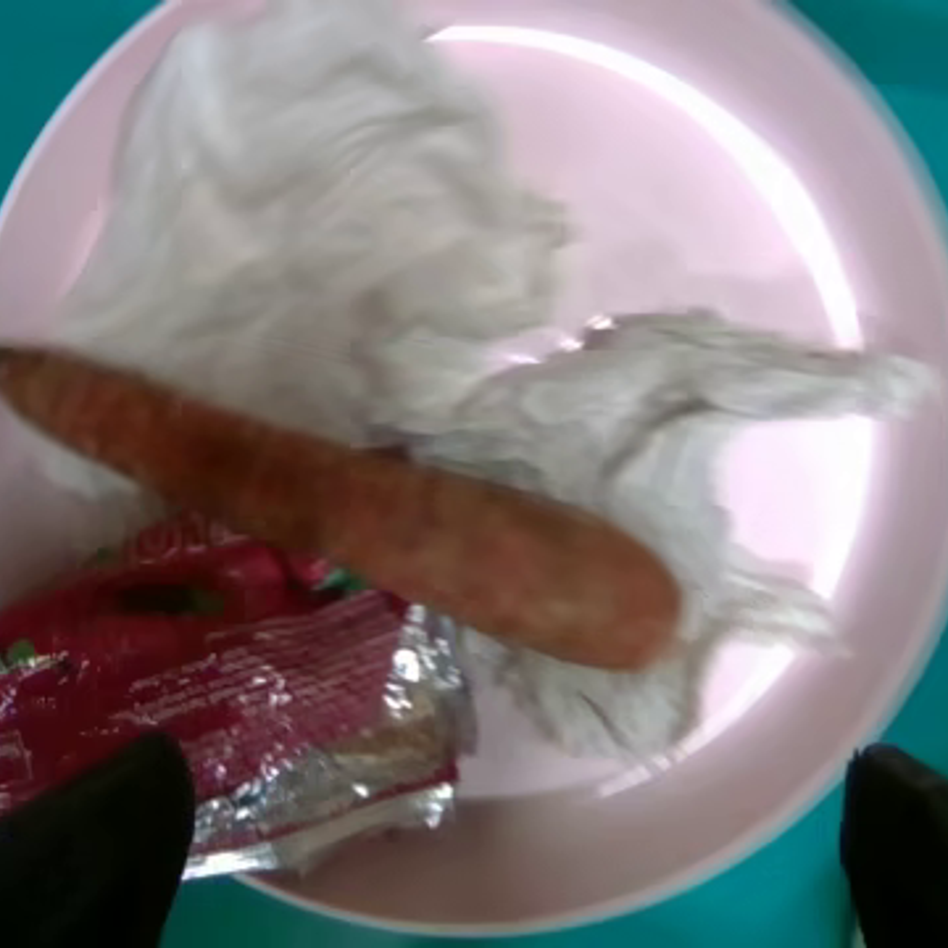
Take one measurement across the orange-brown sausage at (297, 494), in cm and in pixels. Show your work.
Actual size ≈ 11.8 cm
Edges: (4, 396), (678, 621)
Size in the image = sqrt((678 - 4)^2 + (621 - 396)^2) = 711 px
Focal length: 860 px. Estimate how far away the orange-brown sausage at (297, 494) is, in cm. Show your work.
Distance from the camera = focal length * actual size / size in the image = 860 * 11.8 / 711 = 14.3 cm
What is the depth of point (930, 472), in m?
0.17
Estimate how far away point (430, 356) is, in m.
0.17
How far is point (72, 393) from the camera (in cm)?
13.5
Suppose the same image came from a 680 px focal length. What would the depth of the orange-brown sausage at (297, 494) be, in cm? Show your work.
Distance from the camera = focal length * actual size / size in the image = 680 * 11.8 / 711 = 11.3 cm
